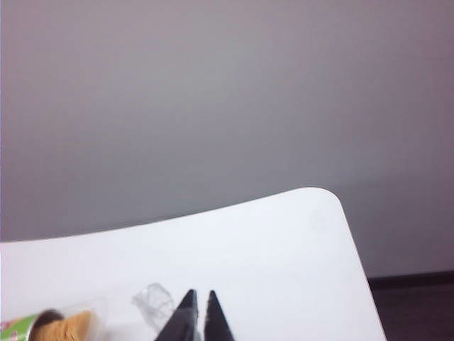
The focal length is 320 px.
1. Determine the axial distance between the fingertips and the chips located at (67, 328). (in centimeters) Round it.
Still 13 centimeters.
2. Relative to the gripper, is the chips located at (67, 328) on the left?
yes
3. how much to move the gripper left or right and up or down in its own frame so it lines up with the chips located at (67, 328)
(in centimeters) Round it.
Shift 16 centimeters left and 23 centimeters down.
